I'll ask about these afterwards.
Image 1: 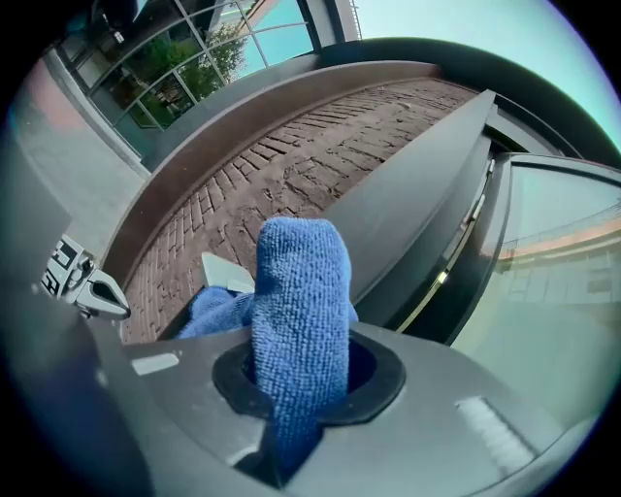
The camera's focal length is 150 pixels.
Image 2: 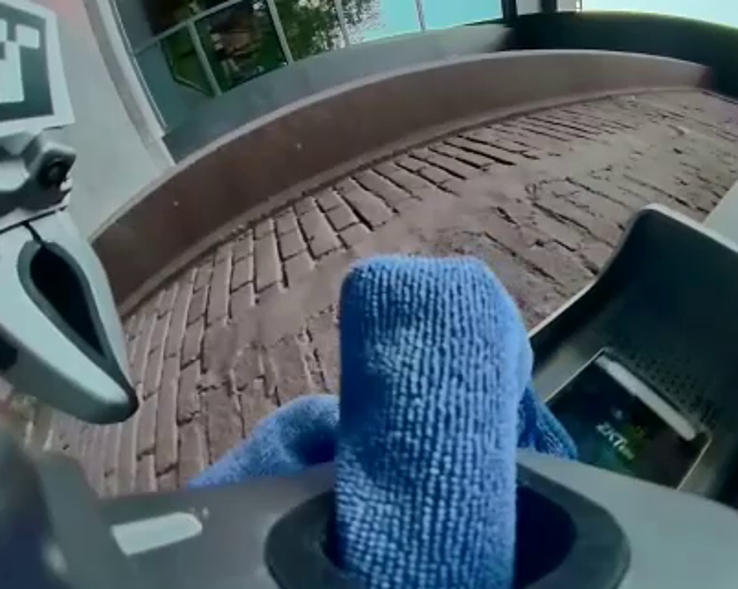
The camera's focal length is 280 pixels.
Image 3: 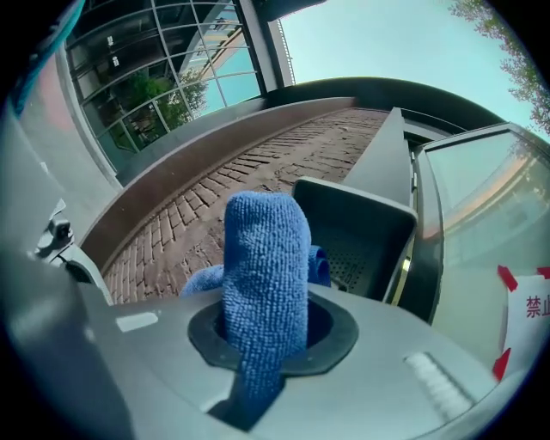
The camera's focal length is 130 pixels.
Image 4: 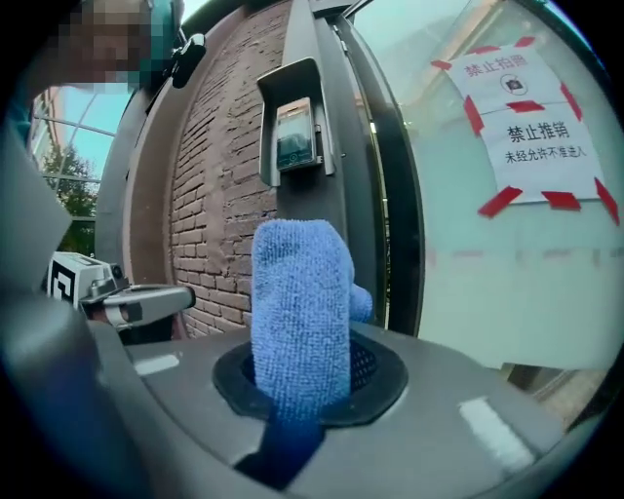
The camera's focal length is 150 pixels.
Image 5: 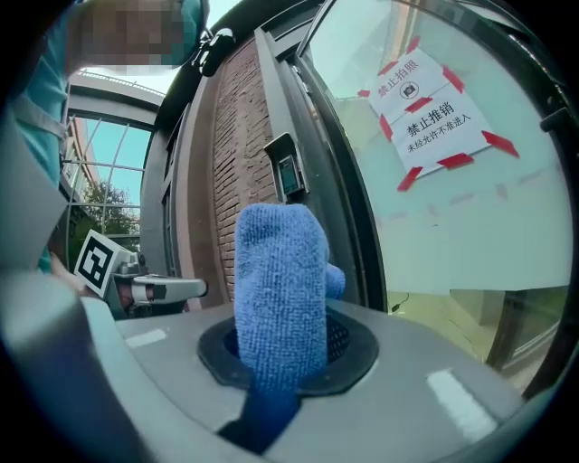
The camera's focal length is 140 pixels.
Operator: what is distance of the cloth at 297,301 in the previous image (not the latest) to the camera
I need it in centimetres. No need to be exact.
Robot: 5 cm
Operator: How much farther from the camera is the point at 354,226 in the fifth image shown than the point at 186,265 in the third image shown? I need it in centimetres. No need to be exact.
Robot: 23 cm
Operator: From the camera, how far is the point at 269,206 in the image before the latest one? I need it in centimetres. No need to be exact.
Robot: 42 cm
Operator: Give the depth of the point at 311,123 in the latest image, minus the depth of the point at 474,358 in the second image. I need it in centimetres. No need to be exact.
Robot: 57 cm
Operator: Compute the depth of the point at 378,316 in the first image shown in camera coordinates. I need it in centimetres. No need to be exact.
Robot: 24 cm
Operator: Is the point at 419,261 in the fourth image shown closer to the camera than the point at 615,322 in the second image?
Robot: No
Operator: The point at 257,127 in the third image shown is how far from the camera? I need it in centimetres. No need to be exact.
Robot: 93 cm
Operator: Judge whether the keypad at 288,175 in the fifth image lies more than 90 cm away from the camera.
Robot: No
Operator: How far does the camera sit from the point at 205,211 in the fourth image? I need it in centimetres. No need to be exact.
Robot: 52 cm
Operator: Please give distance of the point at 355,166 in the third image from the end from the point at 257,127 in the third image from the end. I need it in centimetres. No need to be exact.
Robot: 95 cm
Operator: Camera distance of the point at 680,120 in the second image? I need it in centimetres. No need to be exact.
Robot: 57 cm
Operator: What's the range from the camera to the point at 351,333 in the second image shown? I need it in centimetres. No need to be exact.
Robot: 7 cm
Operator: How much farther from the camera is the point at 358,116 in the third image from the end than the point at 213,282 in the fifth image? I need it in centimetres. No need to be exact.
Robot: 23 cm
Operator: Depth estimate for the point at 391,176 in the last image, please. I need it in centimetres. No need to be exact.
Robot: 40 cm
